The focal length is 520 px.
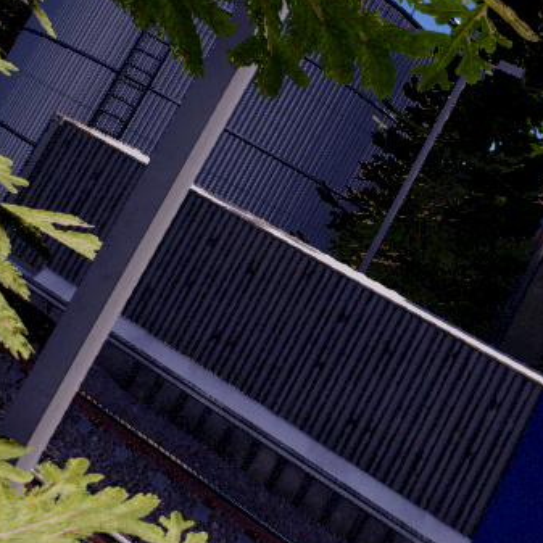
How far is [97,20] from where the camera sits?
15869 mm

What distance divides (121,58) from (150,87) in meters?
1.36

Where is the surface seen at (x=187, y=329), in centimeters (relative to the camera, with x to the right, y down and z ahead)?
(-129, 87, 889)

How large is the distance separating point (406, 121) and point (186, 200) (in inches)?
314

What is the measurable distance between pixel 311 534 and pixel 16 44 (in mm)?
18335

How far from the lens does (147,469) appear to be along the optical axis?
350 inches

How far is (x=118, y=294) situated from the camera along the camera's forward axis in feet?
8.96

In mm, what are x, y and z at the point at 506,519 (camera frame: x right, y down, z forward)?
(630, 646, 1394)

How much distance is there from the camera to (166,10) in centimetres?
174

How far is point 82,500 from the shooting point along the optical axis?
241 cm

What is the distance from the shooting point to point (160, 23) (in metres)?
1.81

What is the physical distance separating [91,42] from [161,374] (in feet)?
38.7

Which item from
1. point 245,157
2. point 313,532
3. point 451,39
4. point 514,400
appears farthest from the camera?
point 245,157

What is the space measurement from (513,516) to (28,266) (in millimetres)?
9739

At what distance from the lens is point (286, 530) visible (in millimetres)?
9044

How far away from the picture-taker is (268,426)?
8.28 m

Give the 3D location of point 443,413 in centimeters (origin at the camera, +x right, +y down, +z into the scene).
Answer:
(256, 203, 763)

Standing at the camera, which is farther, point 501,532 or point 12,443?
point 12,443

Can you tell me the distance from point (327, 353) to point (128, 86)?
36.4 ft

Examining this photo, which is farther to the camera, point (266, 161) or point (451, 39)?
point (266, 161)

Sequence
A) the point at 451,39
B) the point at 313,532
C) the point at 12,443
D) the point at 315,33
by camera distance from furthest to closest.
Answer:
the point at 313,532
the point at 12,443
the point at 315,33
the point at 451,39

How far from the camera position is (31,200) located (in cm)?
984

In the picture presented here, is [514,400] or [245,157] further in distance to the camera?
[245,157]
